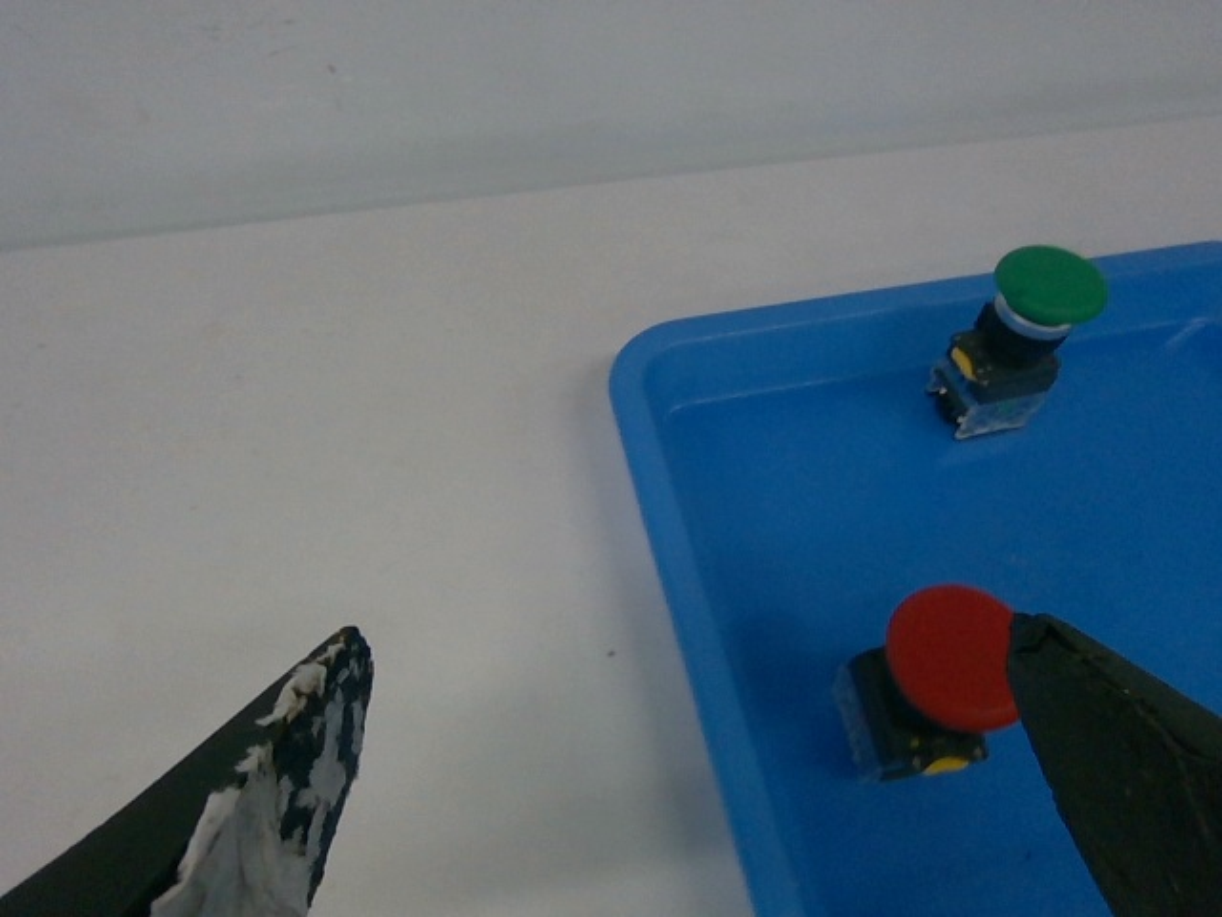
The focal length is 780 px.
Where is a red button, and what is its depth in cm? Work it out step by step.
Location: (949, 660)
Endpoints: (947, 585), (952, 728)
Size in pixels = √((952 - 947)² + (728 - 585)²) = 143 px
Actual size ≈ 3.6 cm
Distance from the camera = focal length × actual size / size in pixels = 780 × 3.6 / 143 = 19.6 cm
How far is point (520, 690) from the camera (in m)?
0.257
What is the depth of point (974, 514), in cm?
29.8
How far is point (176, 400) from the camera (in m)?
0.322
